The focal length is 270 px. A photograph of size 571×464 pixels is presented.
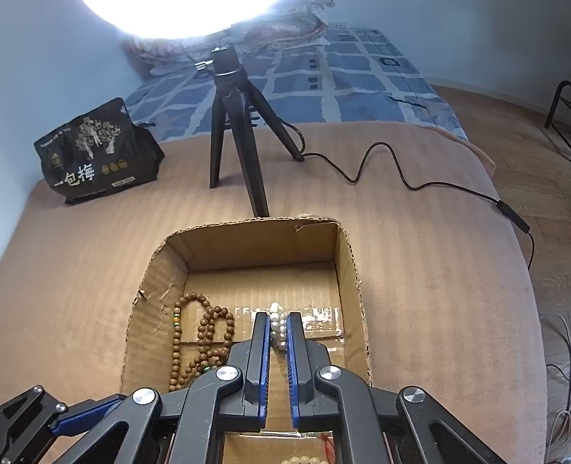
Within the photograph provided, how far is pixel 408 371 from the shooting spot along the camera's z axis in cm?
19.2

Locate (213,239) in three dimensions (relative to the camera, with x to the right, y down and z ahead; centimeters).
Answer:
(-6.6, 0.7, 24.4)

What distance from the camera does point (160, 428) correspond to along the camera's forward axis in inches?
2.26

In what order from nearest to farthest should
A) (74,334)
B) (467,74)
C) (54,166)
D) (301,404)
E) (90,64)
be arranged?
(301,404) < (74,334) < (54,166) < (90,64) < (467,74)

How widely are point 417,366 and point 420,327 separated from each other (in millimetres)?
37

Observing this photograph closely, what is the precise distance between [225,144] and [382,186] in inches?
10.16

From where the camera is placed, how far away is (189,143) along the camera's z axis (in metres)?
0.45

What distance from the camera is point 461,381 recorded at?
0.578 feet

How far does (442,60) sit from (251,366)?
1.70m

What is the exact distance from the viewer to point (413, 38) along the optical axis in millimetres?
1049

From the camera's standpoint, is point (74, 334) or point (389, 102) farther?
point (389, 102)

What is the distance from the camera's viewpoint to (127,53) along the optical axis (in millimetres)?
773

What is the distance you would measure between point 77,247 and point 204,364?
0.31 m

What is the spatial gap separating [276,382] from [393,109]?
49.9 centimetres

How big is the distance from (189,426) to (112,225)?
0.39 meters

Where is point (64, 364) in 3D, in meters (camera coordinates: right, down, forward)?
(-0.279, 0.162, 0.224)

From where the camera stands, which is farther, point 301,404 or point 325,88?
point 325,88

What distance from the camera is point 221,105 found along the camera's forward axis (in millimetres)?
258

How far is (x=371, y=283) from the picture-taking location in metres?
0.25

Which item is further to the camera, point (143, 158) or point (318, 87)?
point (318, 87)

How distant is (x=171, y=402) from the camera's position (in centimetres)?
6.4

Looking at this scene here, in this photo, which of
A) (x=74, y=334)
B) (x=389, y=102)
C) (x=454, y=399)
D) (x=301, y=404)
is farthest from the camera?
(x=389, y=102)

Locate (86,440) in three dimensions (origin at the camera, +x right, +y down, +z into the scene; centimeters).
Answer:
(-5.2, 5.3, 4.0)
